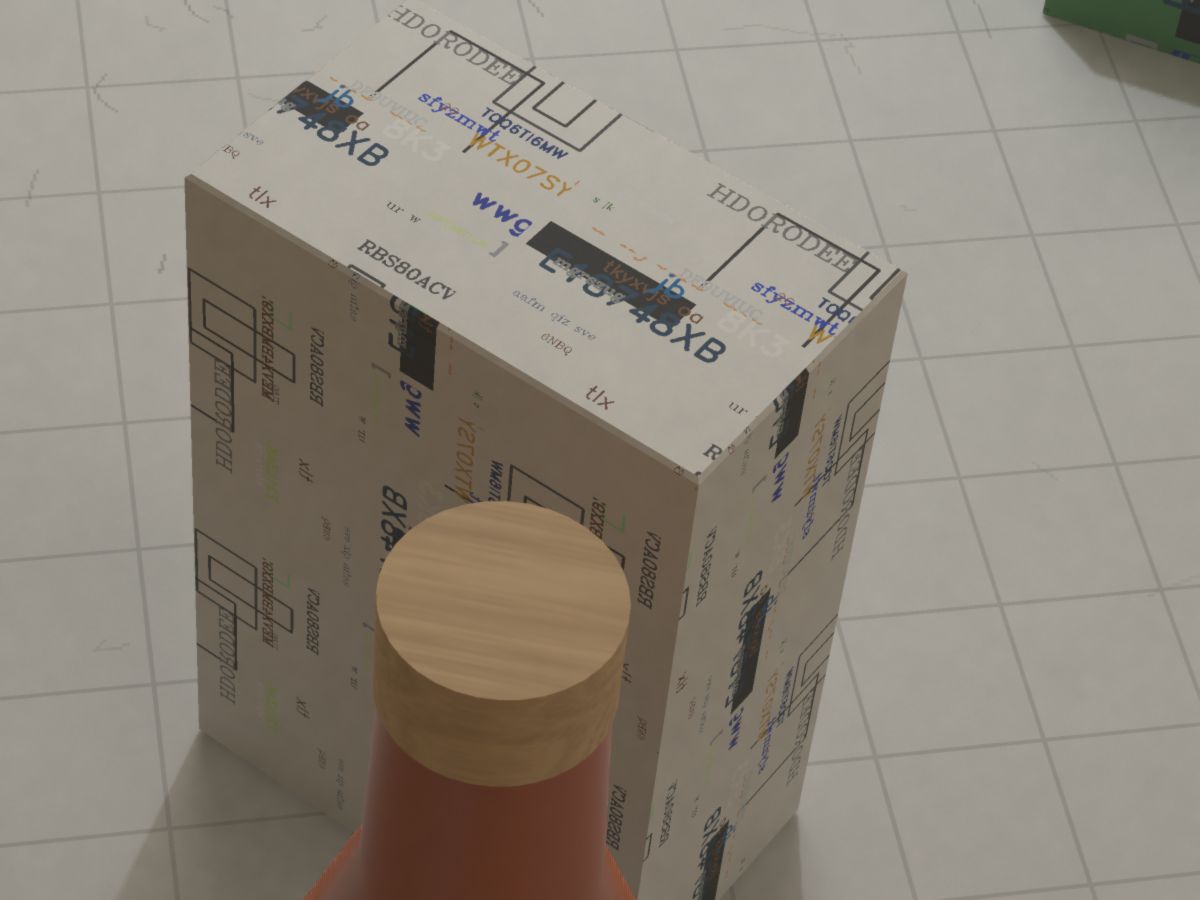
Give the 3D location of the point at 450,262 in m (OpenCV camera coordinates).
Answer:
(-0.024, -0.030, 0.538)

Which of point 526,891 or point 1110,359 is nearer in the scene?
point 526,891

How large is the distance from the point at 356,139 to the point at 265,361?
4.1 centimetres

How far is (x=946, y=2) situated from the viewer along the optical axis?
82.4cm

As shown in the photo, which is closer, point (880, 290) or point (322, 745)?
point (880, 290)

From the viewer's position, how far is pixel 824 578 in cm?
59.3

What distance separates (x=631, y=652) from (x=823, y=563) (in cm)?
5.3

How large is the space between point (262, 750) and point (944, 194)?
0.228m

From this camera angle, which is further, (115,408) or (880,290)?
(115,408)

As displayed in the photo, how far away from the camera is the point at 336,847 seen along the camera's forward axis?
2.117 ft

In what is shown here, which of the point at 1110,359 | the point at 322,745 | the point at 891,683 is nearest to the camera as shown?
the point at 322,745

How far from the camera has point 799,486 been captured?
1.818 ft

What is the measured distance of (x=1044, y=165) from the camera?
0.787 meters

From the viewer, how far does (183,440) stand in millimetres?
711

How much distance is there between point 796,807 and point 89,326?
19.4cm

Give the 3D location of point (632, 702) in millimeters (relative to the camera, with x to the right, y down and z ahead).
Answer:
(5, 42, 559)

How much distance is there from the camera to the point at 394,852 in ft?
1.360

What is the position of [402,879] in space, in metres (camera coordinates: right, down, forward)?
(-0.025, 0.054, 0.416)

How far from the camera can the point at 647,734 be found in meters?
0.562

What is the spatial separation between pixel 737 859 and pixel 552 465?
0.136m

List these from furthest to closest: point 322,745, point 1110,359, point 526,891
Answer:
point 1110,359 > point 322,745 > point 526,891

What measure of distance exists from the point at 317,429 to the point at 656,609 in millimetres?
71

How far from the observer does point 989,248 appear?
2.519 feet
